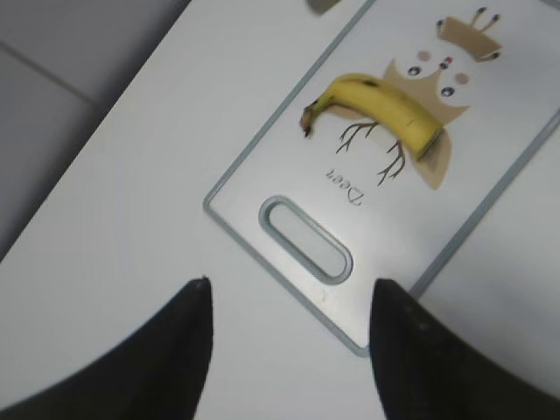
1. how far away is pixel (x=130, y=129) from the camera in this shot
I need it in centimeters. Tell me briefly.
In camera coordinates, pixel (x=130, y=129) has a depth of 51.8 centimeters.
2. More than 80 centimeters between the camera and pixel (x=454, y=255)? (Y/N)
N
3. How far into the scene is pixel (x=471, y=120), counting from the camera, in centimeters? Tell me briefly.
The range from the camera to pixel (x=471, y=120) is 40.1 centimeters.
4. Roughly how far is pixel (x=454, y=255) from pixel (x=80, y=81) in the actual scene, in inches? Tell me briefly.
Pixel (x=454, y=255) and pixel (x=80, y=81) are 17.9 inches apart.
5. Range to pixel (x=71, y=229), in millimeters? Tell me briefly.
The camera sees pixel (x=71, y=229) at a depth of 514 millimeters.
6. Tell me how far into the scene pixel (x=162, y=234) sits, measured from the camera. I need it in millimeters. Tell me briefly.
In this image, the depth of pixel (x=162, y=234) is roughly 478 millimeters.
